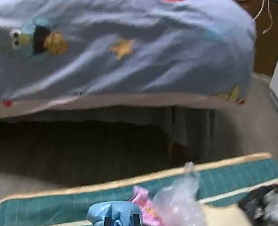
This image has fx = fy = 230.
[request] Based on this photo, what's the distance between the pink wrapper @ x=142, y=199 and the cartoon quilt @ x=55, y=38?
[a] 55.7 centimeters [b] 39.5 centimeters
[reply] [b]
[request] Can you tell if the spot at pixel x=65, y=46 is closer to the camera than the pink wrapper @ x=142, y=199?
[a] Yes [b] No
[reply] [b]
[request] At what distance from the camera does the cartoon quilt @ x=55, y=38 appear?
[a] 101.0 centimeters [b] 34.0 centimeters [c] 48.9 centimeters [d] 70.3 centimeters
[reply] [c]
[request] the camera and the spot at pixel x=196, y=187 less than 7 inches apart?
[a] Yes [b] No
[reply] [b]
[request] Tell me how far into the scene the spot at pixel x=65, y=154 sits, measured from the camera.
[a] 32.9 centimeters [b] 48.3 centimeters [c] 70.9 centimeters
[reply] [c]
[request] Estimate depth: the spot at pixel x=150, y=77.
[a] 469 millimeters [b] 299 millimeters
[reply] [a]
